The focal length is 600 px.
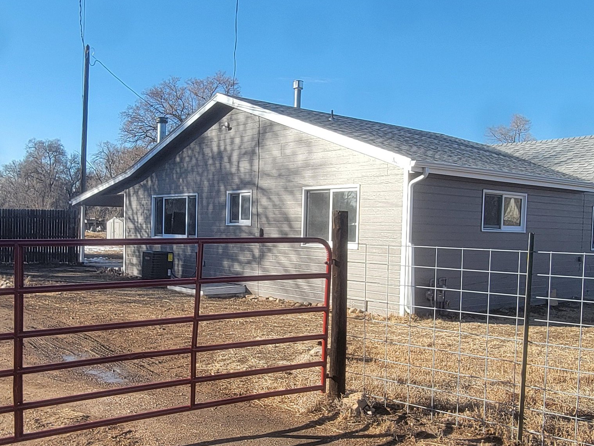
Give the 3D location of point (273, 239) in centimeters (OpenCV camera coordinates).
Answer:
(-21, 14, 515)

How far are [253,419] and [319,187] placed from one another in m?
8.09

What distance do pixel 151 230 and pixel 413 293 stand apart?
9.14 m

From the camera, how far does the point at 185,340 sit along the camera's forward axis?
27.8 feet

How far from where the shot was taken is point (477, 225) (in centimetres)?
1263

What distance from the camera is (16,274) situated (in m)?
3.95

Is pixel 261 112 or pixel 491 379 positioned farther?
pixel 261 112

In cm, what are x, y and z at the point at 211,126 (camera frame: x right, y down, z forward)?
(-221, -246, 1555)

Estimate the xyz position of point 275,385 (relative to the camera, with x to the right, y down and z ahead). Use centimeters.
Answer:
(-22, 163, 596)

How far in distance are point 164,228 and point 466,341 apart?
10526 mm

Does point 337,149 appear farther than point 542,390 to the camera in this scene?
Yes

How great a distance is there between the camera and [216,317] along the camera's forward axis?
188 inches

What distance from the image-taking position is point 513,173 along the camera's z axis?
12587mm

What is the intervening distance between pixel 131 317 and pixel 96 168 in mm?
42627

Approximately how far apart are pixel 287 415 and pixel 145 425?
1239 mm

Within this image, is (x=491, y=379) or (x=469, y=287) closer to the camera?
(x=491, y=379)

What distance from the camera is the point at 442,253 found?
472 inches

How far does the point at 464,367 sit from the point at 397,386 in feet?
5.49

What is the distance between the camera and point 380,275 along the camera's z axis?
1161 centimetres

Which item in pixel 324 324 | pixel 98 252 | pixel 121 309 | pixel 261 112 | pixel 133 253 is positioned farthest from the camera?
pixel 98 252

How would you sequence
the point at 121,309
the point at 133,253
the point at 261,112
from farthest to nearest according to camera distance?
the point at 133,253, the point at 261,112, the point at 121,309

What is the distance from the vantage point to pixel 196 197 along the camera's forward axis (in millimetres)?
15975

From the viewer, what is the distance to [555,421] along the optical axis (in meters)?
5.10
